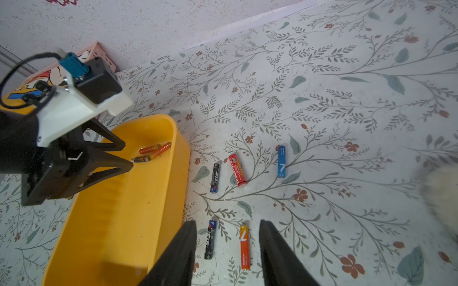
From the fingertips, how far forward (along the gripper axis) is the blue battery at <282, 150>? Use inches. No need to be exact.
5 inches
Is the reddish battery at <234, 161> at a distance of less than 4 inches from the tips of the gripper fingers? Yes or no?
no
Which way is the orange battery at <244, 228>, left or right of the gripper jaws?
right
Is the blue battery at <282, 150> right of the gripper or left of it?
right
Along the approach vector, what's the offset from the TCP to the orange battery at <244, 228>? Use inches. No need to be exact.
3 inches
